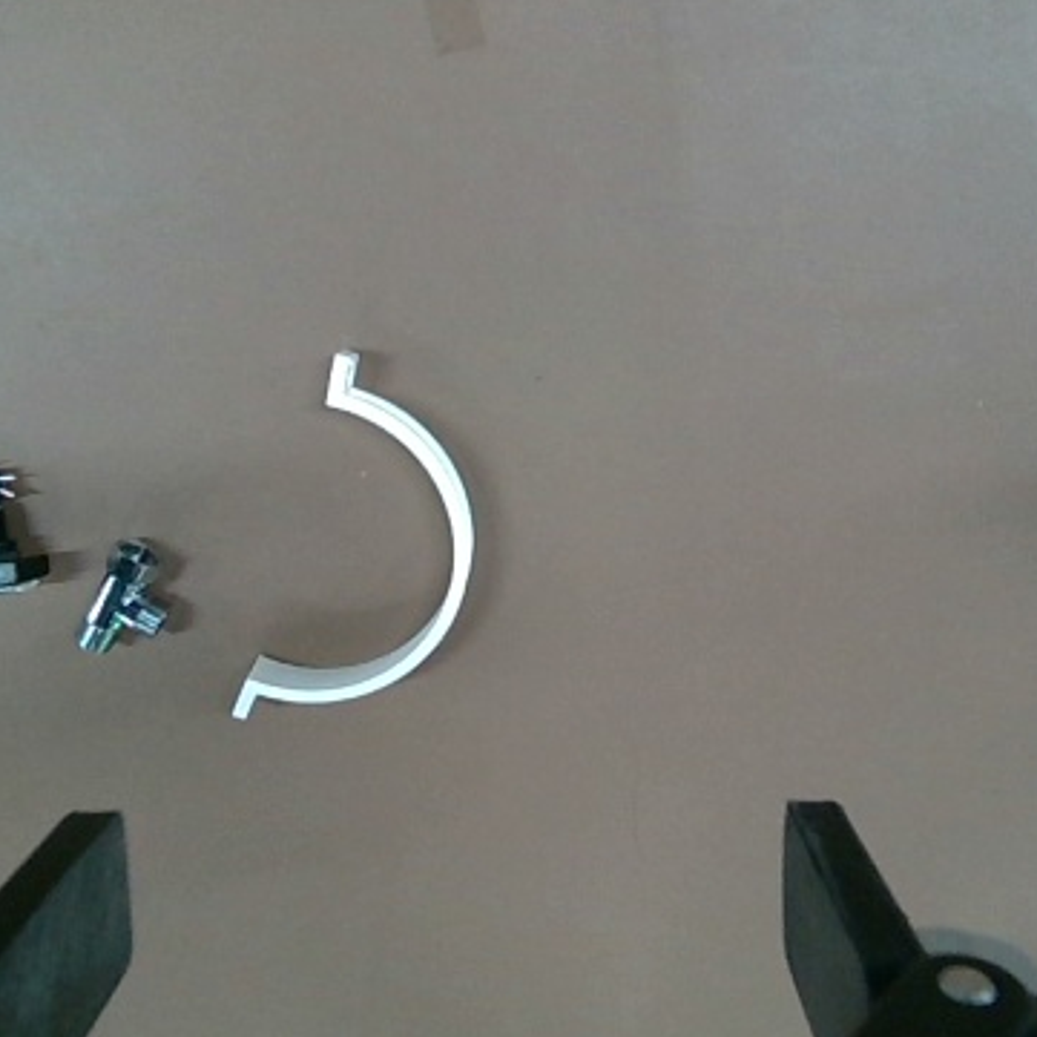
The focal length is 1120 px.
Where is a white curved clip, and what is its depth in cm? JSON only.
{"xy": [277, 679], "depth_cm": 56.5}
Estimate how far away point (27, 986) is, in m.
0.121
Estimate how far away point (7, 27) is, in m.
0.532
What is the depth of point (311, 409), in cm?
55.7
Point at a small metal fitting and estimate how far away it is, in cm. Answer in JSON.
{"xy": [124, 607], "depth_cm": 56.4}
